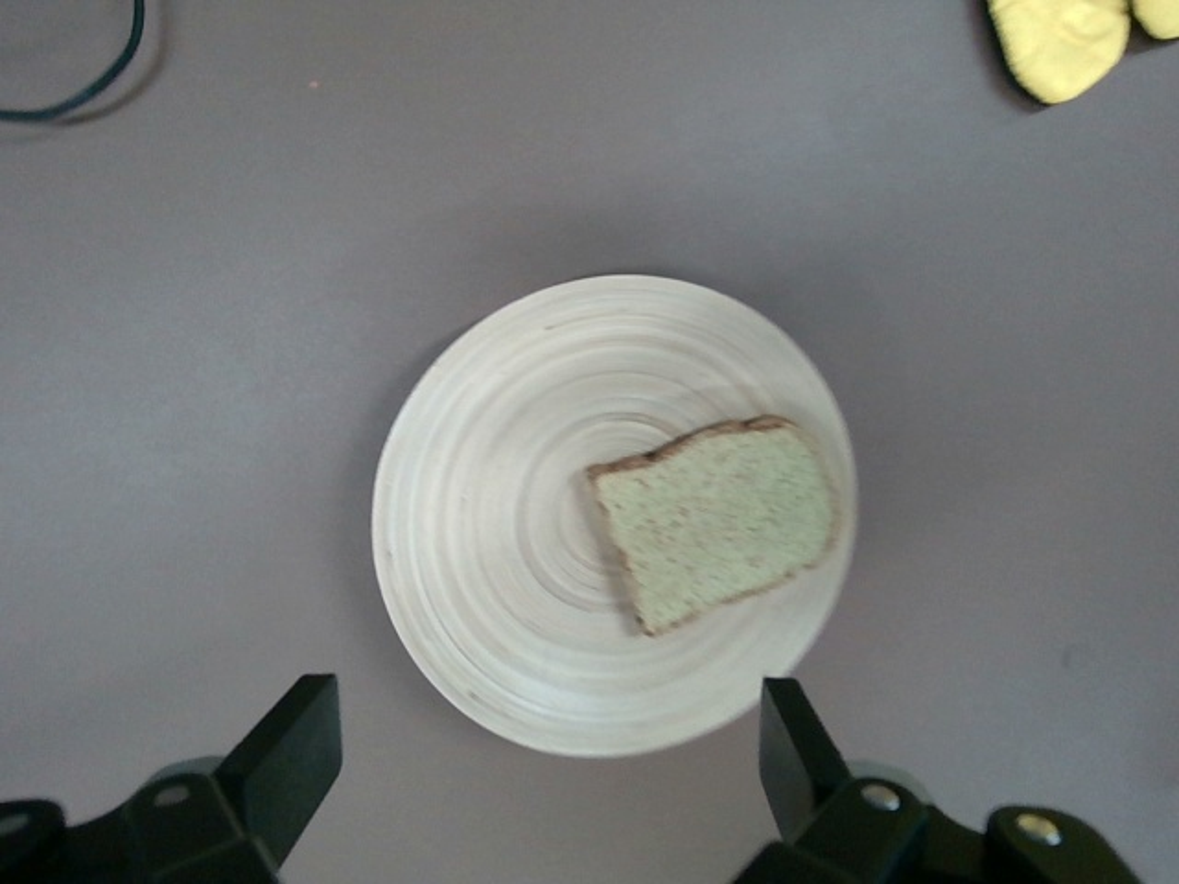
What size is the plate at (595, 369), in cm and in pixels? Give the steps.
Actual size ≈ 30.4 cm
Edges: (373, 516), (855, 516)
Apparent size = 855 - 373 = 482 px
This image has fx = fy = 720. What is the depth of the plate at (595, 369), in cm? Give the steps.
Distance from the camera = focal length × actual size / apparent size = 720 × 30.4 / 482 = 45.4 cm
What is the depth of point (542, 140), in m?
0.426
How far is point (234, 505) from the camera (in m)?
0.425
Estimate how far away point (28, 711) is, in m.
0.420
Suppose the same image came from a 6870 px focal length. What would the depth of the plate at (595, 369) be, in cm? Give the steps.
Distance from the camera = focal length × actual size / apparent size = 6870 × 30.4 / 482 = 433.3 cm
